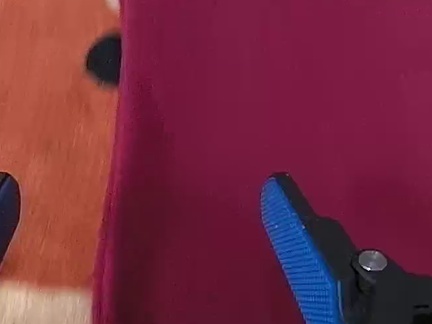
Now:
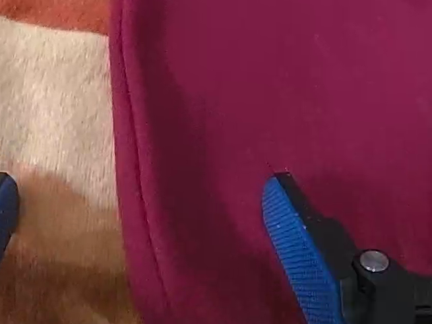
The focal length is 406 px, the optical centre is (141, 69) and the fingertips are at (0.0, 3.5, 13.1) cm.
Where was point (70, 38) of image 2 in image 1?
[58, 303]
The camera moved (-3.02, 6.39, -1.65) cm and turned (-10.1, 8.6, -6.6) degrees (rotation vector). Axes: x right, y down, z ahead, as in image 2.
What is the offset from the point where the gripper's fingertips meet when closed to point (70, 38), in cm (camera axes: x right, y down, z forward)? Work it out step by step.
Match in image 1: (58, 303)
Lens distortion: too large to triangulate
Depth ≈ 14.5 cm
Right of the camera = (x − centre x) × depth ÷ focal length = (70 − 141) × 14.5 ÷ 406 = -2.5 cm
Down from the camera = (y − centre y) × depth ÷ focal length = (38 − 69) × 14.5 ÷ 406 = -1.1 cm
Offset = (right, down, depth) − fingertips = (-2.5, -1.1, 14.5) − (0.0, 3.5, 13.1) = (-2.5, -4.6, 1.4) cm
Between the fingers? no
